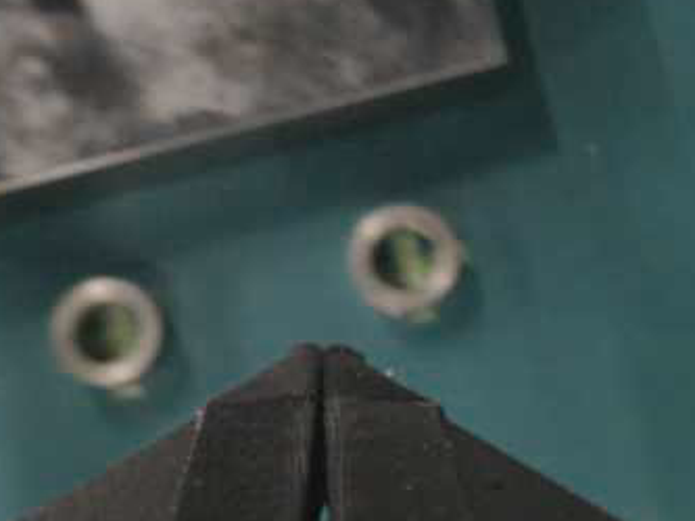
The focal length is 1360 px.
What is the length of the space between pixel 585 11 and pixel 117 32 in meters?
0.111

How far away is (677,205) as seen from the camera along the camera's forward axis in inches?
12.56

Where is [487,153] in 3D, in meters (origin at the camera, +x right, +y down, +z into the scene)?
(0.033, -0.025, 0.325)

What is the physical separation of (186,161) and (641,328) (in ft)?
0.368

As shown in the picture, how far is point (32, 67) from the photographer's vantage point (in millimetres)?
312

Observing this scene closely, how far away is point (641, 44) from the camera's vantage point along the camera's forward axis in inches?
12.87

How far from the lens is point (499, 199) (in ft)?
1.057

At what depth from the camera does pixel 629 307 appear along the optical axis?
0.315 m

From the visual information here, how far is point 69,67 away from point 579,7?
0.121 metres

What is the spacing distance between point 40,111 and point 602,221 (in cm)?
13.2

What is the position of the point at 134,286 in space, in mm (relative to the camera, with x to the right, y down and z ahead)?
(-51, 6, 324)

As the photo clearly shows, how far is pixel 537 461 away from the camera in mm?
310

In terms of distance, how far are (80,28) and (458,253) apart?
101 mm

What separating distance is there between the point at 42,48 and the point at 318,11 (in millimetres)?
63

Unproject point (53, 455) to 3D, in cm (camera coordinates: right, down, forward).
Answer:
(-6.9, 4.6, 31.7)

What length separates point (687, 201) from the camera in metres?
0.319

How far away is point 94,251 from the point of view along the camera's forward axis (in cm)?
32.6

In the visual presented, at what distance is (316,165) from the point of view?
32.7cm
